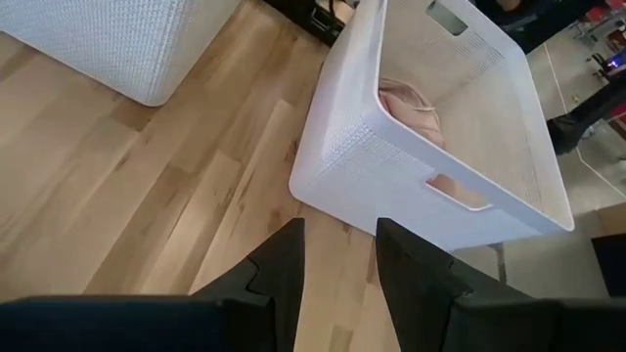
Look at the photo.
Check: the surface at column 220, row 219 nearer than 10 inches to camera? Reply YES or NO. -> NO
Along the viewing direction, how far away is the surface at column 523, row 33? Roughly is fine. -> Roughly 21 inches
What's the z-distance of the surface at column 406, row 122 from the camera? Roughly is fine. -> Roughly 19 inches
Compute the depth of the surface at column 349, row 43 in camera coordinates. Roughly is fine. -> Roughly 18 inches
